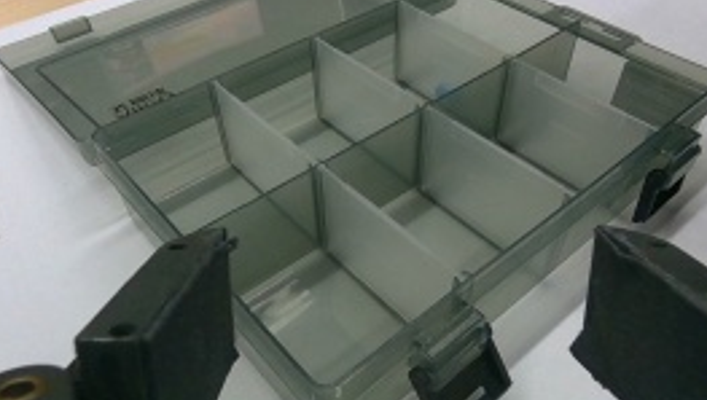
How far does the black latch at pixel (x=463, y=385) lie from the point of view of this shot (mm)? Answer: 156 millimetres
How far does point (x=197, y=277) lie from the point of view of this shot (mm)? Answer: 83 millimetres
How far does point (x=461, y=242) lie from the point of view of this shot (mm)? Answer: 216 millimetres
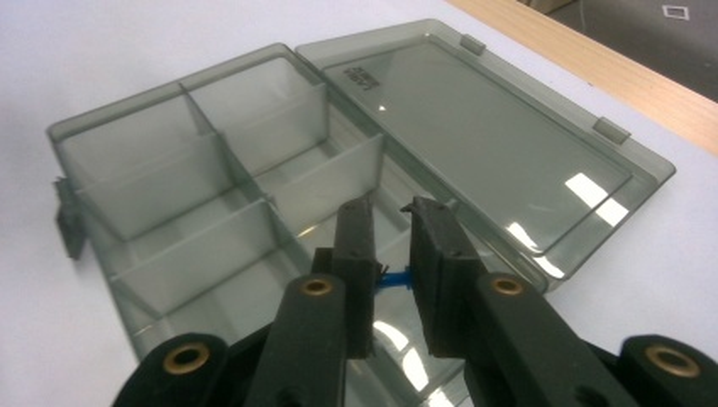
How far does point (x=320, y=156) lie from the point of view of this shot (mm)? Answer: 221 millimetres
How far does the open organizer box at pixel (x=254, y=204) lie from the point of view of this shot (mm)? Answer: 151 millimetres
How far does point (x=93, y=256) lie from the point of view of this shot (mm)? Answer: 182 millimetres
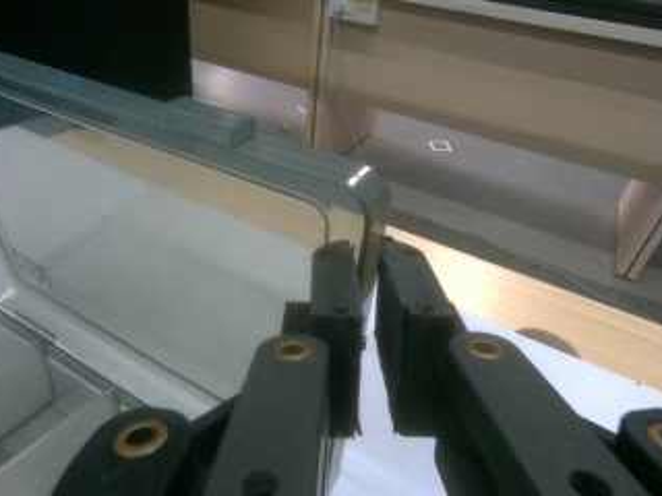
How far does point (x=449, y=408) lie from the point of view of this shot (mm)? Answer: 74 millimetres
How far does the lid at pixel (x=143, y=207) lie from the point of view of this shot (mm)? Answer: 179 millimetres
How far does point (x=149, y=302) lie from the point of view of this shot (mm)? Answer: 206 millimetres
